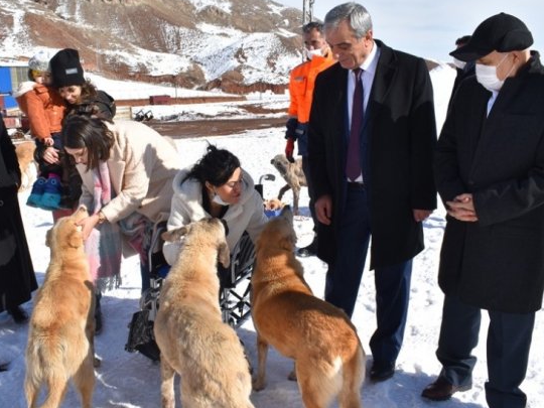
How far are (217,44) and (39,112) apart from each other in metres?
78.7

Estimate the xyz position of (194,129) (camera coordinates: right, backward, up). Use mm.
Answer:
(-3392, -21713, 3271)

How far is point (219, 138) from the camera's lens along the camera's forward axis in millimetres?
18016

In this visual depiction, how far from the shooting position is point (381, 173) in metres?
3.36

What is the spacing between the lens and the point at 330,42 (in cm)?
325

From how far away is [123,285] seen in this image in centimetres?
570

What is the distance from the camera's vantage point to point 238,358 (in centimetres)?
270

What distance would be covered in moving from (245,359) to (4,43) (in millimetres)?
73139

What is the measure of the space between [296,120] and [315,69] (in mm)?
784

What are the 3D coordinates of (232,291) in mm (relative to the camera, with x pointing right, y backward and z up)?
(-336, -4164, -735)

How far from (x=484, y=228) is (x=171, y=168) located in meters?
2.50

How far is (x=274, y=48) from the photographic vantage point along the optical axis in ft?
221

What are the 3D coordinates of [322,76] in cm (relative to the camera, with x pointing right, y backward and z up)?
(36, -364, 93)

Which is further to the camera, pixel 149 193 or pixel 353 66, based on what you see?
pixel 149 193

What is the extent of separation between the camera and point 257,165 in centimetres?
1231

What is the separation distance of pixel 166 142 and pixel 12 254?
1.85 meters

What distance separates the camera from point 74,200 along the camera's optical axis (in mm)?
4385

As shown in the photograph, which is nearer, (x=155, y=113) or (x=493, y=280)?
(x=493, y=280)

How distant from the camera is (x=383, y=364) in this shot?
12.4 feet

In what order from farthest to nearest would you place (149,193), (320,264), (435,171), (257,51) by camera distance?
(257,51), (320,264), (149,193), (435,171)

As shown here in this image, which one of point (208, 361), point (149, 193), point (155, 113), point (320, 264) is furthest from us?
point (155, 113)

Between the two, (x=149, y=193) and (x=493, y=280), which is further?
(x=149, y=193)

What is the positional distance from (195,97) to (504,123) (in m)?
38.2
